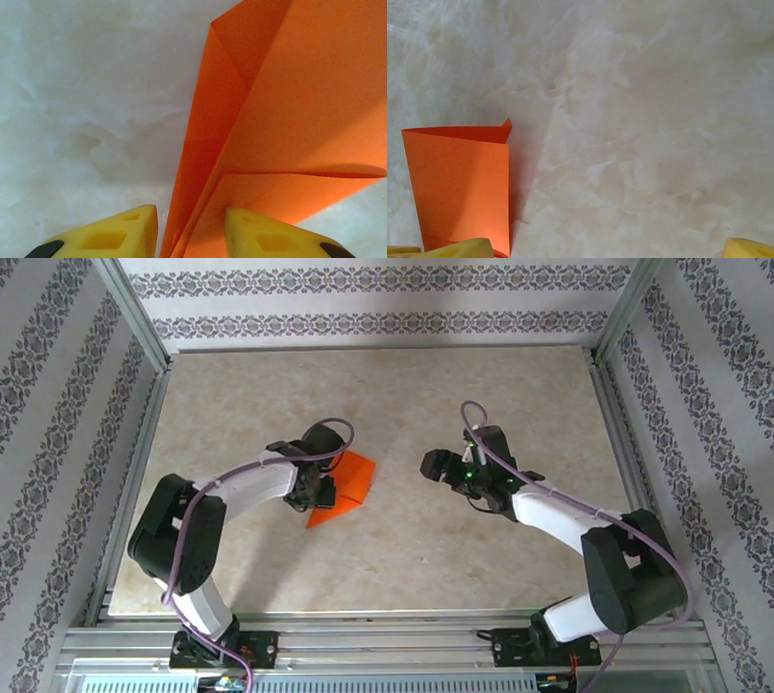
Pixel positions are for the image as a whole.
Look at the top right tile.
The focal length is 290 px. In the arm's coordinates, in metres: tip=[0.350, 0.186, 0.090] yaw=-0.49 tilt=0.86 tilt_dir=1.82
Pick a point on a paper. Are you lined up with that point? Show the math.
Paper: at (462, 184)
Going straight down, the gripper lands at: (698, 225)
Error right in the image: about -0.180 m
Error up in the image: about 0.021 m
Image right, in the arm's axes = (cos(yaw), sin(yaw)) = (cos(-0.49), sin(-0.49)) = (0.882, -0.471)
Image up, in the arm's axes = (-sin(yaw), cos(yaw)) = (0.471, 0.882)
Move = error right * image right + error up * image up = -0.180 * (0.882, -0.471) + 0.021 * (0.471, 0.882) = (-0.149, 0.103) m
Goal = tip + move = (0.350, 0.186) + (-0.149, 0.103) = (0.201, 0.289) m
Length of the move = sqrt((-0.149)^2 + 0.103^2) = 0.181 m
Lined up (within 0.02 m)? 0.181 >= 0.02, so no
